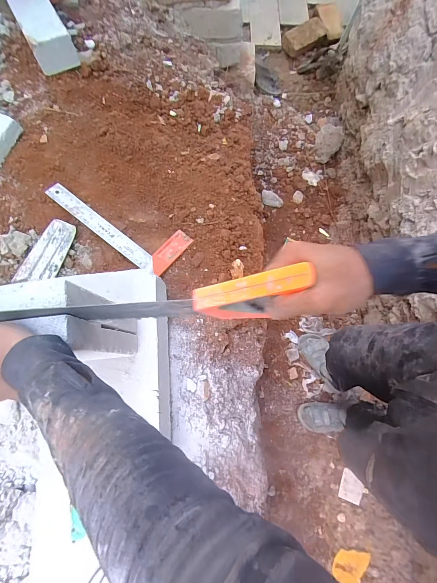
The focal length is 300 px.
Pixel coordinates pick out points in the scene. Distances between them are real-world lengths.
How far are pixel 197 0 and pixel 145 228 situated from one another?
92.6 cm

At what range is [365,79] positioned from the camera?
1.141 m

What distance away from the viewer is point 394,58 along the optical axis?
940 millimetres

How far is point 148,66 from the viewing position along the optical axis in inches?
36.55

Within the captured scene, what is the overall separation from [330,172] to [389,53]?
0.493m

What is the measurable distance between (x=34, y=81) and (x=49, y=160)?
275 mm

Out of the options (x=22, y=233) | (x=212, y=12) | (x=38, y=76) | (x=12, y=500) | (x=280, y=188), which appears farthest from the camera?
(x=280, y=188)

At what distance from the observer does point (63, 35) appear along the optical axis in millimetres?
735

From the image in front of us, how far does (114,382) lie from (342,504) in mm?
1123

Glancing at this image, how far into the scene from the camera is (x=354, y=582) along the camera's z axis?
3.474 ft

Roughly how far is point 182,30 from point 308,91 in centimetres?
69.2

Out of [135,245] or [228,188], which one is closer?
[135,245]

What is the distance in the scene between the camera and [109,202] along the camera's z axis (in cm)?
65.8

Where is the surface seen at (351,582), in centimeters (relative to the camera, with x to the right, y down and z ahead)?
(47.6, 103.9, 106.0)

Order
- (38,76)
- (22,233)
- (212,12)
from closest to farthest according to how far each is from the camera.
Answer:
(22,233) < (38,76) < (212,12)

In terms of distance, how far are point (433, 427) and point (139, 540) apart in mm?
413

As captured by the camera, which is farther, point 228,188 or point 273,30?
point 273,30

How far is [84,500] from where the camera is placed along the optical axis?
188mm

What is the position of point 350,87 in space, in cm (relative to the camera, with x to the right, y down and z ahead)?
(55.3, -85.3, 130.2)

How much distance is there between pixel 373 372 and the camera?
2.107ft

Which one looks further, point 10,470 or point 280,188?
point 280,188

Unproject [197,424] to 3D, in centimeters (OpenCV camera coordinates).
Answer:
(-3.9, 24.9, 56.0)

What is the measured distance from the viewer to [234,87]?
1273mm
